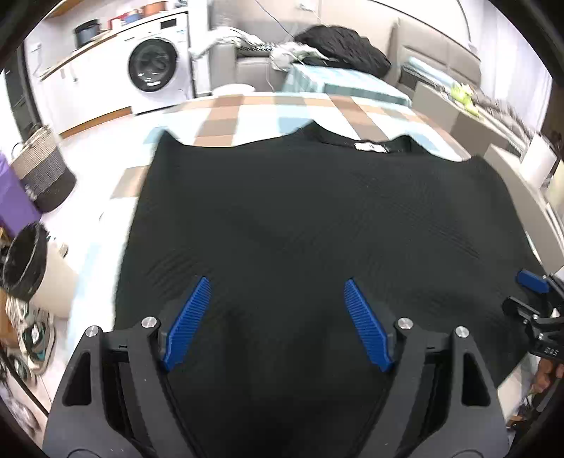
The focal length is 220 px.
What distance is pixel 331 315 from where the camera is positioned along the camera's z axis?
0.484ft

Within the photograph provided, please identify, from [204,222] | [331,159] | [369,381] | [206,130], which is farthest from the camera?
[206,130]

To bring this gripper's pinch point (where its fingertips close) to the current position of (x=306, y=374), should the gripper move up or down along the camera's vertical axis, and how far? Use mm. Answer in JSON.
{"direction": "down", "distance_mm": 67}

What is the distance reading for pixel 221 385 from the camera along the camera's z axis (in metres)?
0.110

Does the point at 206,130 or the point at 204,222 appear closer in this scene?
the point at 204,222

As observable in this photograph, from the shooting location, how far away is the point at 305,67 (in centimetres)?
137.0

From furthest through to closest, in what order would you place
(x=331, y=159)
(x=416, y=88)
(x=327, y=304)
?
(x=416, y=88) → (x=331, y=159) → (x=327, y=304)

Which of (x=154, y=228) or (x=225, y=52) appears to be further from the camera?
(x=225, y=52)

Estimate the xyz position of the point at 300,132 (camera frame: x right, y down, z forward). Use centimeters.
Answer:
(3.9, -14.3, 32.8)

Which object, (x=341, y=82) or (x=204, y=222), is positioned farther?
(x=341, y=82)

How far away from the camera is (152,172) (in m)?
0.233

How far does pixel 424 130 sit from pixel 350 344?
548mm

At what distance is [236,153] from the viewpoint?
11.05 inches

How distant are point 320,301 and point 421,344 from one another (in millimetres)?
102

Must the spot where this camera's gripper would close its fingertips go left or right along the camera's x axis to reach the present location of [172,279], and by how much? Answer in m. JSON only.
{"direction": "left", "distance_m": 0.078}

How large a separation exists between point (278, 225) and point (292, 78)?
5.565 ft

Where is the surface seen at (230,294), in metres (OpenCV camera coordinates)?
(-0.033, 0.052, 0.151)

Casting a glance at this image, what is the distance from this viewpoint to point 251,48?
4.909 feet

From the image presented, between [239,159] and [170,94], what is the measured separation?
211.7cm

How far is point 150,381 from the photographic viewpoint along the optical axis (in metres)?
0.042

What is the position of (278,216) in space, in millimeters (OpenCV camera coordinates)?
(2, -5, 205)

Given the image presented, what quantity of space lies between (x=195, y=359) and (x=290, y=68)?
6.288 ft

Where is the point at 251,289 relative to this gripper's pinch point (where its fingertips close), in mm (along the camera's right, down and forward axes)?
(-18, 15, 25)

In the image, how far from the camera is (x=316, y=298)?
155mm

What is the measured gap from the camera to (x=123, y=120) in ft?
5.670

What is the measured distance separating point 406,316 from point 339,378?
2.94 inches

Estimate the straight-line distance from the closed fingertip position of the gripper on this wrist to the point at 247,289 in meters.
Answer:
0.035
